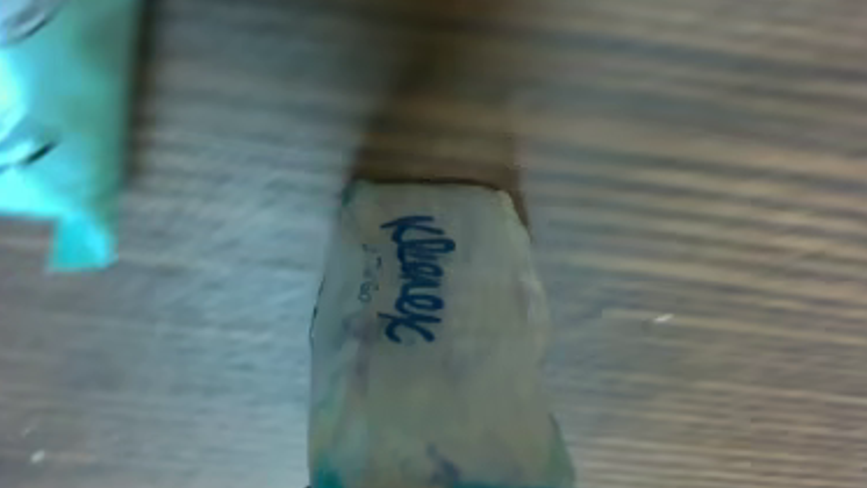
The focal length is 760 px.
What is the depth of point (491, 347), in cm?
8.2
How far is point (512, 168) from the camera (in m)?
0.10
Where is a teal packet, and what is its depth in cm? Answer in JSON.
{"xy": [440, 463], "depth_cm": 7.0}
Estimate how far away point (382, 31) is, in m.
0.09
